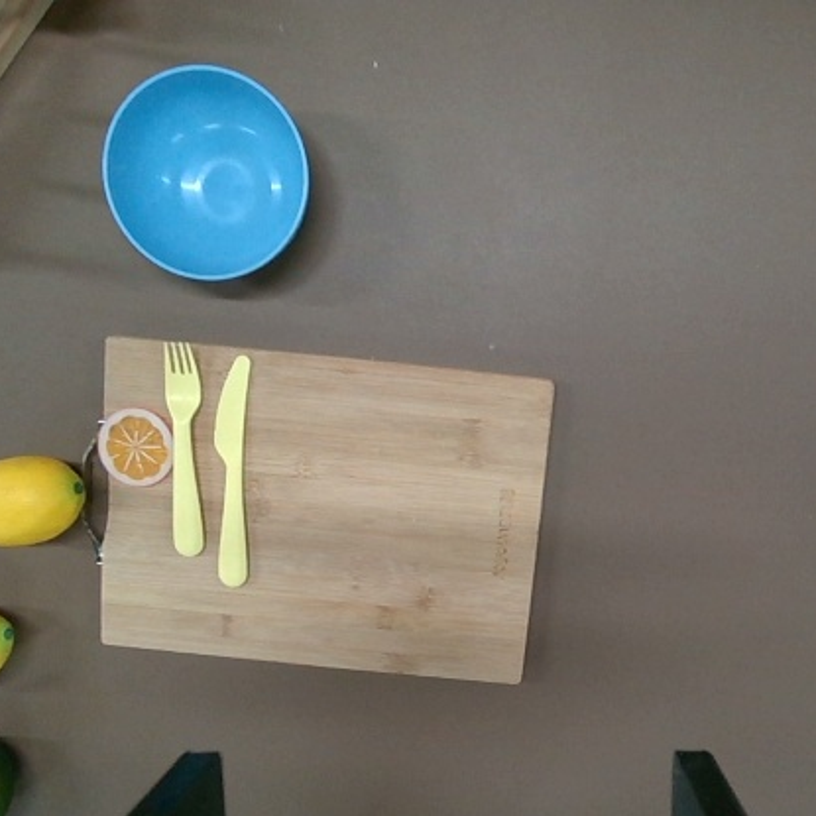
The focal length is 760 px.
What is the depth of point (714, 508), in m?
0.588
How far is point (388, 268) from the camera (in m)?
0.557
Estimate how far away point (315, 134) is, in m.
0.541
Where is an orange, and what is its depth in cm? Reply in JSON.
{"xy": [134, 441], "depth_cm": 55.9}
